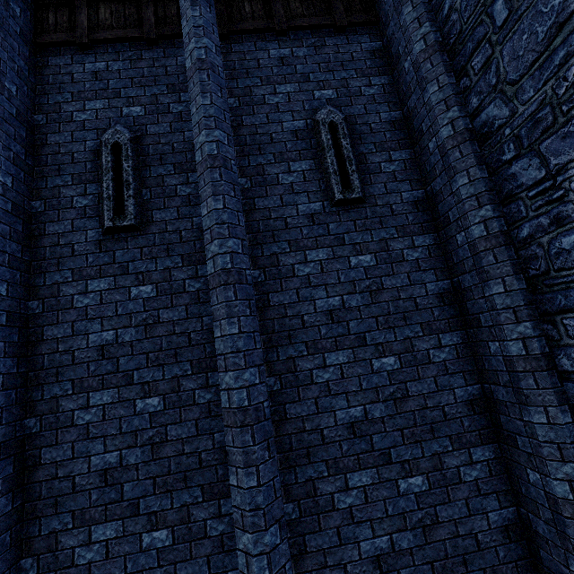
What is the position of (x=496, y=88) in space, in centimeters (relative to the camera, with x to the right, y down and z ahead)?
(255, -242, 349)

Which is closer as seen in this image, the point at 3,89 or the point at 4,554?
the point at 4,554

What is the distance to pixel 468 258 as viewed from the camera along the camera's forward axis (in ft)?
12.8

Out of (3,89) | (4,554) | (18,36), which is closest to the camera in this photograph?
(4,554)

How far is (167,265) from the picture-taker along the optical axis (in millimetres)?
4098

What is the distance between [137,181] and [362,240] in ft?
11.5

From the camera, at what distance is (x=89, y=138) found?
4.48 meters

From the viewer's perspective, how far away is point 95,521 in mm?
3379

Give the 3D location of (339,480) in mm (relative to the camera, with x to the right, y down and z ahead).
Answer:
(659, 2429, 3607)

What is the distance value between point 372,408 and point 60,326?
4306 mm

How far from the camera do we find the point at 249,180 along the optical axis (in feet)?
14.6

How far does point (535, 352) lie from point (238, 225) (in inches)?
148

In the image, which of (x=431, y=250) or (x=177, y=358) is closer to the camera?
(x=177, y=358)

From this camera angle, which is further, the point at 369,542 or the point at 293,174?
the point at 293,174

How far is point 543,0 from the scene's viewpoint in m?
2.84

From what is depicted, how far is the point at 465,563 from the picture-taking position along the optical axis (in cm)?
348

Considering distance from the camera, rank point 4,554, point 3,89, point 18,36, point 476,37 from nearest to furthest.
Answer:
point 4,554 < point 476,37 < point 3,89 < point 18,36

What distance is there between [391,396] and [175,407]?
112 inches

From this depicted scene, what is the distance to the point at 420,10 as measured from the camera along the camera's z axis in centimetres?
435

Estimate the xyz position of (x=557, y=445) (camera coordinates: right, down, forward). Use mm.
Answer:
(2935, 1718, 3115)

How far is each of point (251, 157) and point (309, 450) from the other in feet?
14.2

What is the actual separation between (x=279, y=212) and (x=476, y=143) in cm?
282

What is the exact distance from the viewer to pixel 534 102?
10.1ft
